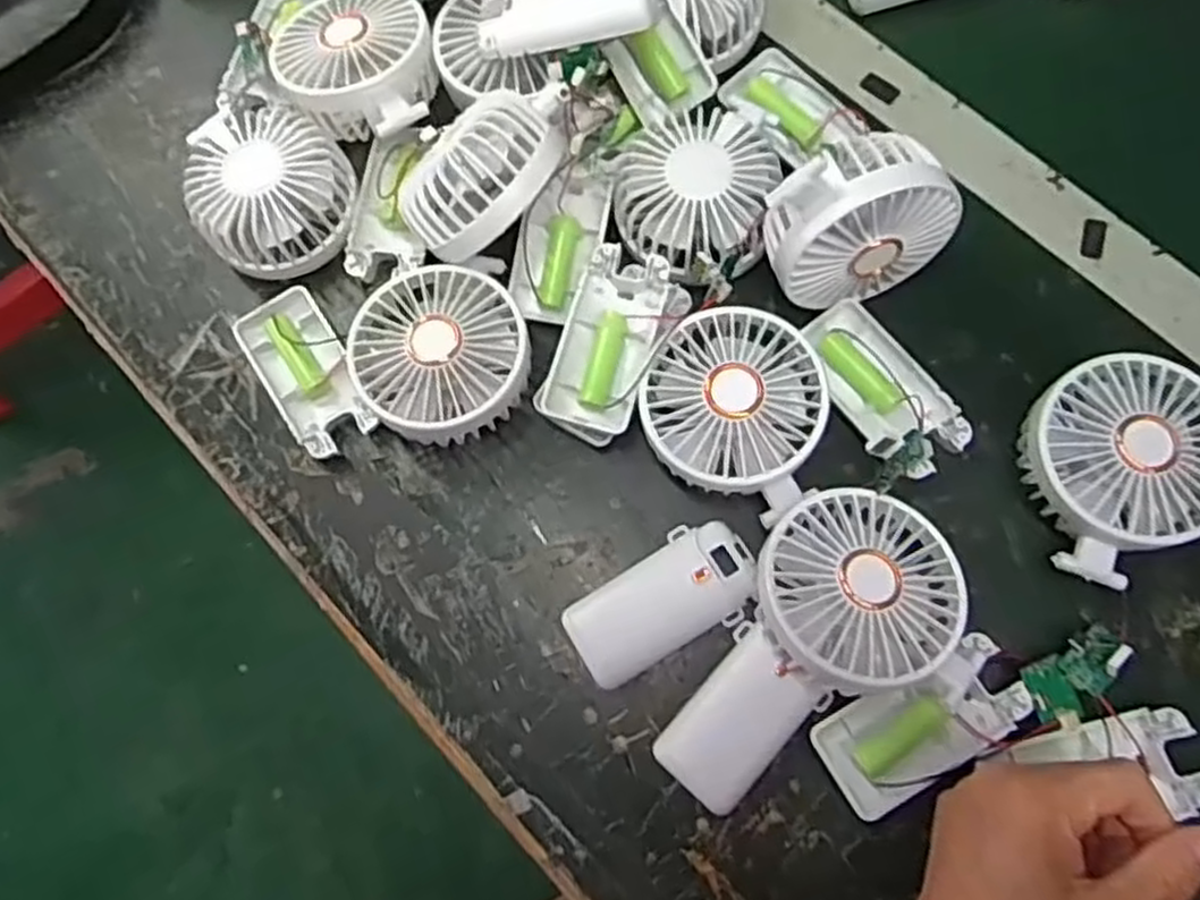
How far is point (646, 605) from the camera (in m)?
0.40
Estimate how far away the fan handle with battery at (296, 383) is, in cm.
44.9
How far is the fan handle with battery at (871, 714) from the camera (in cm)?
37.6
